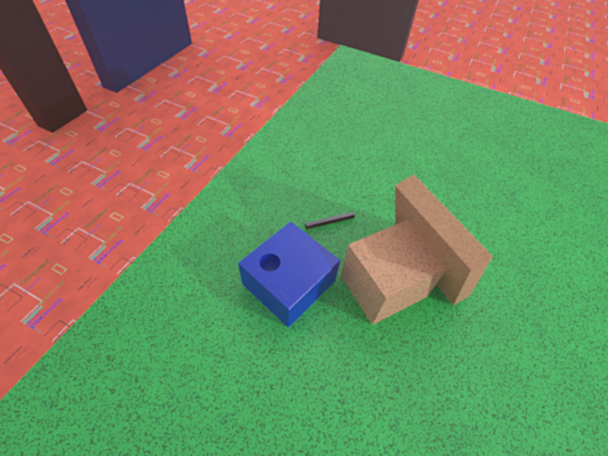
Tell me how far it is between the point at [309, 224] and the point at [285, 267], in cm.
9.6

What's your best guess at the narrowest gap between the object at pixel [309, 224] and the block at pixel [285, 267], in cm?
2.9

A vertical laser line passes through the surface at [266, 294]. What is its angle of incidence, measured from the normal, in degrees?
89

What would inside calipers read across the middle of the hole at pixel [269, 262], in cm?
2.2

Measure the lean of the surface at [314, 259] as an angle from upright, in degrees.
90

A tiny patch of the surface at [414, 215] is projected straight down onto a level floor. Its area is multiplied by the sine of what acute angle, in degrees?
16

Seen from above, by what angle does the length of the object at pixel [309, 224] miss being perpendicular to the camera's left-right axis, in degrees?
68

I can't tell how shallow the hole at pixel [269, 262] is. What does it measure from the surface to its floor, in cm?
1.5

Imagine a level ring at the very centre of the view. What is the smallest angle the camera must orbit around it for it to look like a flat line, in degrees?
53

